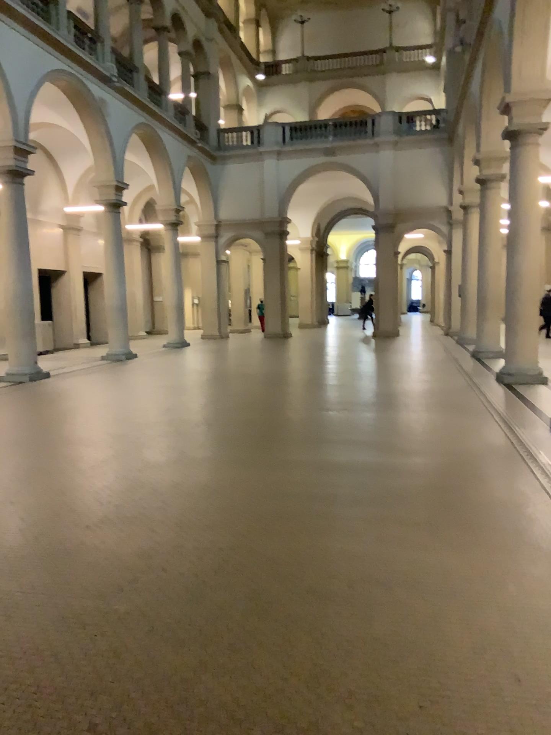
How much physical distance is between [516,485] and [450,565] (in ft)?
5.18

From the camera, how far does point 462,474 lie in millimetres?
4969

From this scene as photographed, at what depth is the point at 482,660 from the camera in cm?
253

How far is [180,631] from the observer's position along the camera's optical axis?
9.12ft

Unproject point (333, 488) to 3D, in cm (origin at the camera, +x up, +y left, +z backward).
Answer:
(-101, -46, -478)

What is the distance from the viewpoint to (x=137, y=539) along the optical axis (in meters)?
3.85

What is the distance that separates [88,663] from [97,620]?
1.13ft

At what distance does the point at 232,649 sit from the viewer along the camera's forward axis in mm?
2645

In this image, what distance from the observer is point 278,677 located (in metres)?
2.45

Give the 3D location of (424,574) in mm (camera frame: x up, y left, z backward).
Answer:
(-1167, -818, -3307)

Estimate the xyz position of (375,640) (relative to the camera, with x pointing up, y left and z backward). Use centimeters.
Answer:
(-124, -45, -270)

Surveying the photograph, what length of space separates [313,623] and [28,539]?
80.1 inches

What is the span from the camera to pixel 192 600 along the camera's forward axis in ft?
10.1

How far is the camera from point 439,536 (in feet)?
12.5

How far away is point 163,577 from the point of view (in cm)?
333
